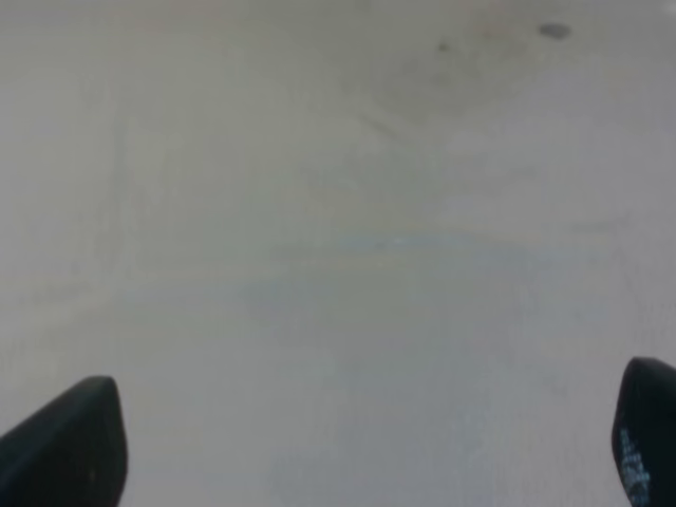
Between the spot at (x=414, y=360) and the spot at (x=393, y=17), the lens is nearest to the spot at (x=414, y=360).
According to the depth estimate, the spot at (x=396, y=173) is 18 inches from the camera.
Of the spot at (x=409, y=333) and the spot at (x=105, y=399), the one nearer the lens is the spot at (x=105, y=399).
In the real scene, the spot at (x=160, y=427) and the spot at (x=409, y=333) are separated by 6 inches, point to point.
